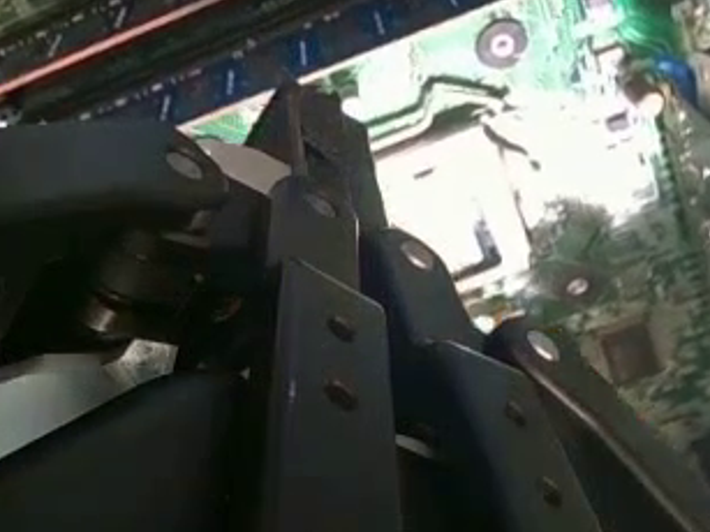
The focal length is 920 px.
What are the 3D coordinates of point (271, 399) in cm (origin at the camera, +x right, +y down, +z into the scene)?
(-0.7, 1.1, 7.9)

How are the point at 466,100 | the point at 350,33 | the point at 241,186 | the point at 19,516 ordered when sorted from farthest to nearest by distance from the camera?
the point at 466,100 → the point at 350,33 → the point at 241,186 → the point at 19,516

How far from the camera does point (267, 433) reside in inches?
2.95

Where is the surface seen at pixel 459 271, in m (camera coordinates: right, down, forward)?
(0.027, 0.001, 0.242)

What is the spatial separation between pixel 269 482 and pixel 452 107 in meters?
0.160

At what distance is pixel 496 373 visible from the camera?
3.95 inches

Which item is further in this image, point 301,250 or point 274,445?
point 301,250

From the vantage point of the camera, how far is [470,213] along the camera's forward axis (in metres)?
0.232

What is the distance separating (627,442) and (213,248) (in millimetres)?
52

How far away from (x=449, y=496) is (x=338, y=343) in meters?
0.018

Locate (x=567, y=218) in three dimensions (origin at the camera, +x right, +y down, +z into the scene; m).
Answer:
(0.054, -0.013, 0.240)

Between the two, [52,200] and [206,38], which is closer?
[52,200]

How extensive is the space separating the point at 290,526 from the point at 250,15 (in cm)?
14.6

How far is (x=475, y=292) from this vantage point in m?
0.249

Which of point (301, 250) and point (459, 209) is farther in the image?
point (459, 209)

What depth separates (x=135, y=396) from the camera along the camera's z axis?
8.1 centimetres

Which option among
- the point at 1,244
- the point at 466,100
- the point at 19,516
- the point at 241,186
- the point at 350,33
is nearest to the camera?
the point at 19,516

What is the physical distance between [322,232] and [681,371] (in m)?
0.193

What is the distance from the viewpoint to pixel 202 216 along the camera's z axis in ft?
0.362

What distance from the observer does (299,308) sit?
9.1 centimetres

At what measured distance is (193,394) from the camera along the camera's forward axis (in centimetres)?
8.4

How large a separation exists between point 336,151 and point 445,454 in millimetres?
61

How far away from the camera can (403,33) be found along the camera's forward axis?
0.173 m
